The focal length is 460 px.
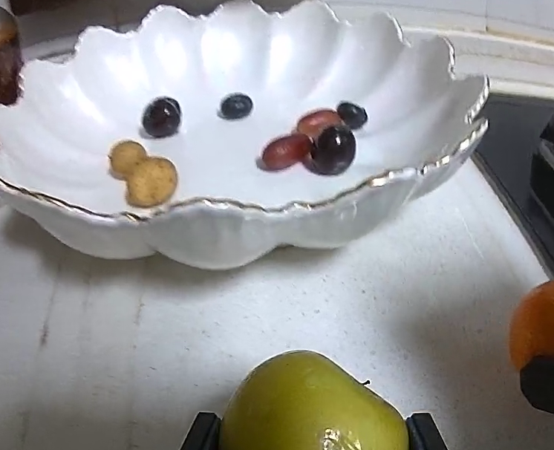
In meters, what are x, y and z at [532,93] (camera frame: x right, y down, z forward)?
(0.247, -0.142, 0.390)

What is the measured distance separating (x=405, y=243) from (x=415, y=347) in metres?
0.06

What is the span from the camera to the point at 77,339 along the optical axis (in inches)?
7.44

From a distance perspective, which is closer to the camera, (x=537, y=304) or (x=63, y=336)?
(x=537, y=304)

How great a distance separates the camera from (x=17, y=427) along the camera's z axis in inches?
6.12

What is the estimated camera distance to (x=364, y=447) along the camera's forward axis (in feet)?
0.28

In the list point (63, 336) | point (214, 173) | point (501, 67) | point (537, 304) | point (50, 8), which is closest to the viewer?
point (537, 304)

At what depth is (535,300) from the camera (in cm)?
14.3

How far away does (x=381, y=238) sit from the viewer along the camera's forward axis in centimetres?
23.1

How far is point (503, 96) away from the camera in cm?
36.3

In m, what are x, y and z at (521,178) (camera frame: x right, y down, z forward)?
(0.158, -0.036, 0.269)

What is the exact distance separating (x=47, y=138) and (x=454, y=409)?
0.880 feet

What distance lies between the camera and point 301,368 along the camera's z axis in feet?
0.33

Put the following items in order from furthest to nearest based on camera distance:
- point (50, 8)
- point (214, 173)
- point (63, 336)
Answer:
1. point (50, 8)
2. point (214, 173)
3. point (63, 336)

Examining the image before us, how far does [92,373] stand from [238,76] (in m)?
0.25

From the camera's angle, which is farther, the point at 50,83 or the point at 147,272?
the point at 50,83

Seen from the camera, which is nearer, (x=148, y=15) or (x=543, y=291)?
(x=543, y=291)

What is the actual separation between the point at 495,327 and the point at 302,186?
0.12 metres

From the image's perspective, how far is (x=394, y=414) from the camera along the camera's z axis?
9.7 cm

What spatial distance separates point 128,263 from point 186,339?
5.9 centimetres

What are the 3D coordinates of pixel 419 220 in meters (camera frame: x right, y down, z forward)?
(0.078, -0.004, 0.241)

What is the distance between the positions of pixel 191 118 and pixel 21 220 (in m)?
0.13

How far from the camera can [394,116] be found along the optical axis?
0.946ft
